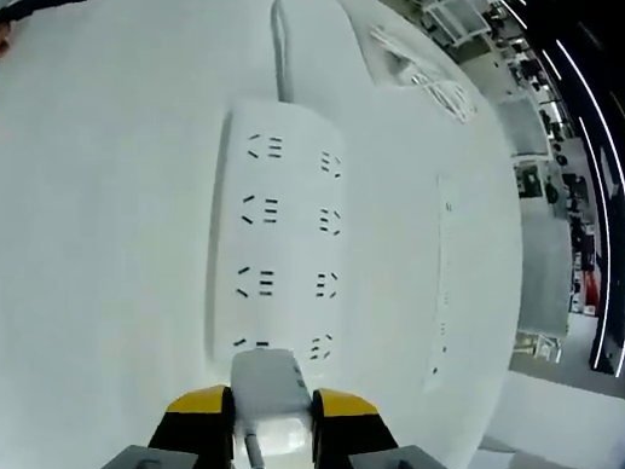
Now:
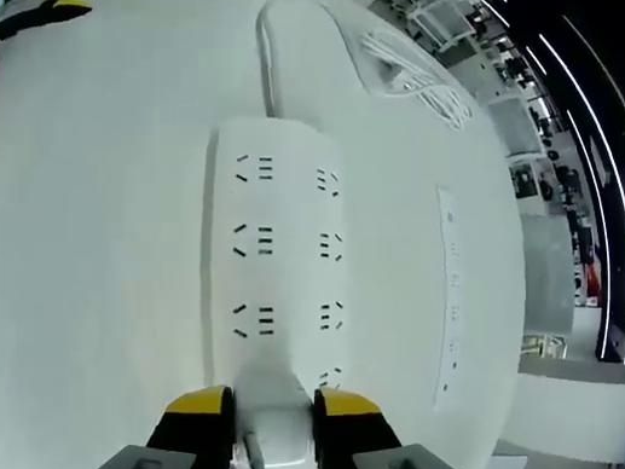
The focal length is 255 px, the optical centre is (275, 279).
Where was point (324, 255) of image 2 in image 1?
[323, 229]
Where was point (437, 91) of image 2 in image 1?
[443, 86]
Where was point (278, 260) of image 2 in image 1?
[281, 229]
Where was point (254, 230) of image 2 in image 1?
[261, 201]
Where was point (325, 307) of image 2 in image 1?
[321, 276]
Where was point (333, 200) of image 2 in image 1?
[335, 180]
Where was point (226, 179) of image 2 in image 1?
[238, 155]
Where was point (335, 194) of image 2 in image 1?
[337, 175]
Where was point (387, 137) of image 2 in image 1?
[391, 126]
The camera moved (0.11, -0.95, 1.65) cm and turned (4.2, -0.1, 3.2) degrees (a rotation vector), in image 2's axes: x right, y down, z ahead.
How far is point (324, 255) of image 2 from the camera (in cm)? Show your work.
In image 1: (323, 229)
Lens distortion: small
Without the rotation = (323, 229) rotated by (-4.2, 0.1, -3.2) degrees = (321, 246)
Disparity in y = 246 − 255 = -9 px, too small to triangulate
Estimated depth ≈ 16.3 cm
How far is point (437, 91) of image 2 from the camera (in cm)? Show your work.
In image 1: (443, 86)
Lens distortion: too large to triangulate
Estimated depth ≈ 25.8 cm
